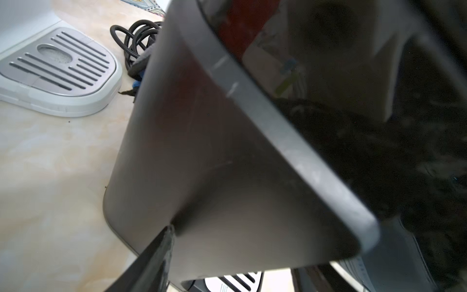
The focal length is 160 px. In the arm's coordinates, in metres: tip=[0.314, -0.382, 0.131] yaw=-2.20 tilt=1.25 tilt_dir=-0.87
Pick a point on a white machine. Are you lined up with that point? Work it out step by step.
White machine: pixel (60, 73)
Spot straight below the gripper: (164, 259)
Error right in the picture ≈ -0.158 m
Error up in the picture ≈ 0.142 m
Picture right, in the arm's axes = (cos(yaw), sin(yaw)) = (cos(-2.20), sin(-2.20)) = (-0.589, -0.808)
Picture up, in the arm's axes = (-sin(yaw), cos(yaw)) = (0.808, -0.589)
Move = error right × picture right + error up × picture up = -0.158 × (-0.589, -0.808) + 0.142 × (0.808, -0.589) = (0.208, 0.044) m
New position = tip + move = (0.314, -0.382) + (0.208, 0.044) = (0.522, -0.338) m
Distance to move = √(0.208² + 0.044²) = 0.213 m
Lined up (within 0.02 m)? 0.213 ≥ 0.02, so no
